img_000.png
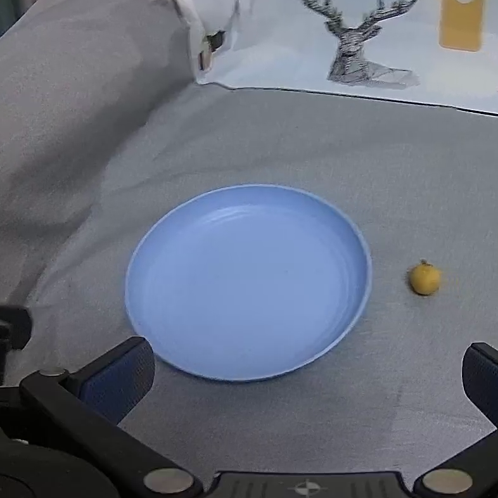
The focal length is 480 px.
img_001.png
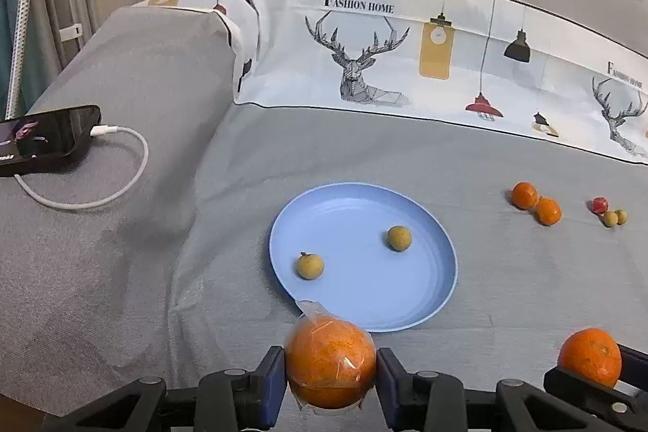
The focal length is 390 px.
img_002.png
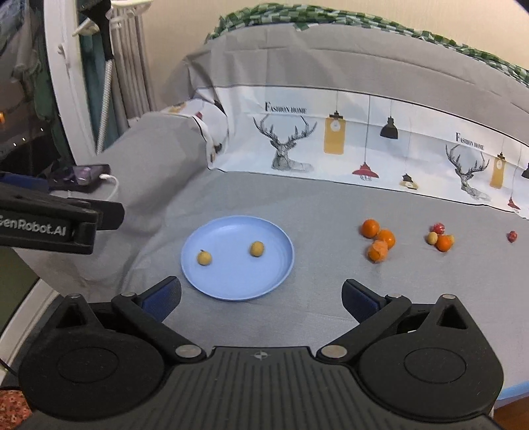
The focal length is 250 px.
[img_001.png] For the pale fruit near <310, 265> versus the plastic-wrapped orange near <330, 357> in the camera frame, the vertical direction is up.
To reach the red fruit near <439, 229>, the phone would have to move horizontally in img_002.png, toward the right.
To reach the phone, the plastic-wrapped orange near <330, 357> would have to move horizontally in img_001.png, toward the left.
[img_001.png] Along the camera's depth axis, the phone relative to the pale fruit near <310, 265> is closer.
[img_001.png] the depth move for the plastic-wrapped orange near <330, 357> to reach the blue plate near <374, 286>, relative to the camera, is farther
